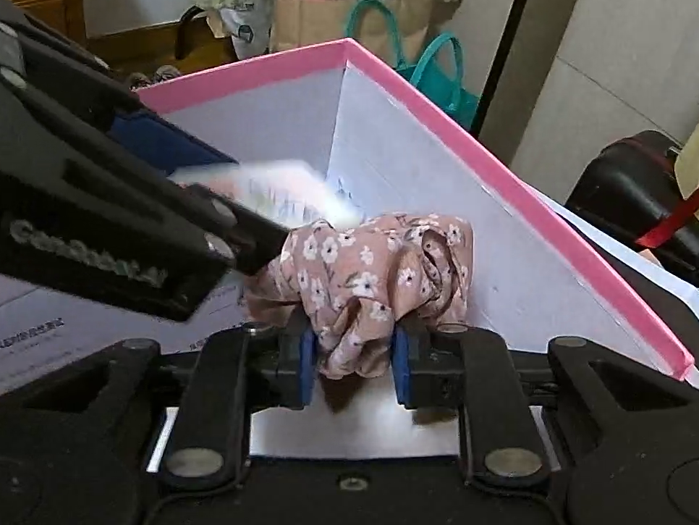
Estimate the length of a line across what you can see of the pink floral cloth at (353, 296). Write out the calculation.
True span ≈ 5.5 cm
Endpoints: (250, 303), (469, 290)
Span in the image = √((469 - 250)² + (303 - 290)²) = 219 px
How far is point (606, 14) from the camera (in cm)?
77.9
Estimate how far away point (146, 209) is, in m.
0.099
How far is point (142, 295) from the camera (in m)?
0.099
